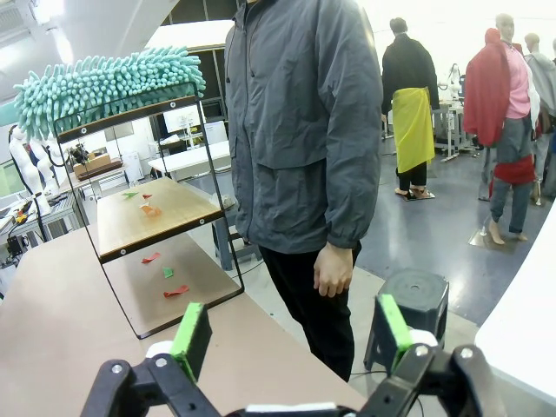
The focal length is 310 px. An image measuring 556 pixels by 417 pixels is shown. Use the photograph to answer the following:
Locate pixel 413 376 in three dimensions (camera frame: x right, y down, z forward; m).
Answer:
(0.041, 0.049, 0.081)

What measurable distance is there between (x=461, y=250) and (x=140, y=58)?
2.206 m

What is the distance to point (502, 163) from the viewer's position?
66.81 inches

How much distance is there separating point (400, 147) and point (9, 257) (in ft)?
11.771

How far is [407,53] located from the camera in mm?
2413

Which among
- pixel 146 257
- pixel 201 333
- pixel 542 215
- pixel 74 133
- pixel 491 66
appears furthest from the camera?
pixel 542 215

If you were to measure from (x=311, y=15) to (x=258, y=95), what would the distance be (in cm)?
20.4

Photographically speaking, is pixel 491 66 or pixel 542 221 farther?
pixel 542 221

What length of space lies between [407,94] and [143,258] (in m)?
2.617

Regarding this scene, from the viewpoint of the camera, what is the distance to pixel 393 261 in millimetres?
2027

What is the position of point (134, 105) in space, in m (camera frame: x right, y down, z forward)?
(-0.204, -0.155, 0.392)

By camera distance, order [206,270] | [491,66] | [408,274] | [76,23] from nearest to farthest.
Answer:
[206,270]
[408,274]
[491,66]
[76,23]

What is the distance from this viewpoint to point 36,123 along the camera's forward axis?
1.055ft

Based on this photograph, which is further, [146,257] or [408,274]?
[408,274]

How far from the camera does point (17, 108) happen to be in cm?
30.8

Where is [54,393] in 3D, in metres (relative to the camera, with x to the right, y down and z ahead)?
(-0.351, 0.280, 0.339)

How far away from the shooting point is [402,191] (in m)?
3.071

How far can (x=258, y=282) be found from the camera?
2.151m

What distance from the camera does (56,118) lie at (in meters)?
0.336

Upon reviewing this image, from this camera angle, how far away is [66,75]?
336 mm

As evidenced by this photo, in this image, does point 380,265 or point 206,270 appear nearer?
point 206,270

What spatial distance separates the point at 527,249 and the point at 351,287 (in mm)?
1347

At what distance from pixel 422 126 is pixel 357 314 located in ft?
6.371
